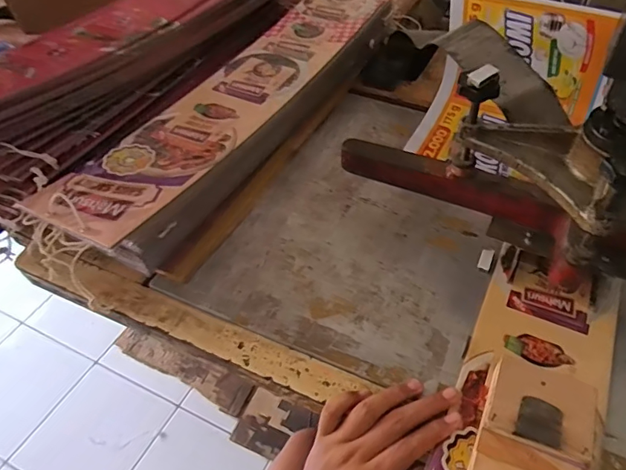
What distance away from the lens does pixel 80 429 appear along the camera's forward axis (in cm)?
134.8

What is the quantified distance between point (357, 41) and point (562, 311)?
0.48 meters

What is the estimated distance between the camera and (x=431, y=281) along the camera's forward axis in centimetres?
46.8

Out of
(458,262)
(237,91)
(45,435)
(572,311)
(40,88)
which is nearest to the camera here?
(572,311)

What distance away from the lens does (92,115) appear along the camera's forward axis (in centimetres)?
58.0

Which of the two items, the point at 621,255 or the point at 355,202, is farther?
the point at 355,202

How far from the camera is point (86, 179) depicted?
50.3 centimetres

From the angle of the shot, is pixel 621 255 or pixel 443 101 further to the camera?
pixel 443 101

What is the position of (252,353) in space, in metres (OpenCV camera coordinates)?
(-0.052, 0.109, 0.440)

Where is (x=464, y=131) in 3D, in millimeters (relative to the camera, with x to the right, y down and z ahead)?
(136, -91, 402)

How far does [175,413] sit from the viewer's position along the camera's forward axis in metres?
1.34

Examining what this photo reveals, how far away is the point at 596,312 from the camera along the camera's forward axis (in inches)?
16.62

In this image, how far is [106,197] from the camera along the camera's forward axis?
1.632 feet

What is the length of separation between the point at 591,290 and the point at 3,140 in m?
0.61

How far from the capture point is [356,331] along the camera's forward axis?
43.8 centimetres

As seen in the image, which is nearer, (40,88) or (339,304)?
(339,304)

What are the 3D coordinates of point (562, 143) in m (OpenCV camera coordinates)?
(0.209, -0.076, 0.367)

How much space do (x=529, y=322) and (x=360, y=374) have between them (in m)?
0.17

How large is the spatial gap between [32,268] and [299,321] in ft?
0.94

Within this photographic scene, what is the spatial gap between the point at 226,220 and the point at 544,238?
339mm

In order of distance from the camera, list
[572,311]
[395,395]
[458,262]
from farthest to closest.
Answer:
1. [458,262]
2. [572,311]
3. [395,395]

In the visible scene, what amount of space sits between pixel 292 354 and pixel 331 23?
0.51m

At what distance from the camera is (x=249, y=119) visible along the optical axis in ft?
1.89
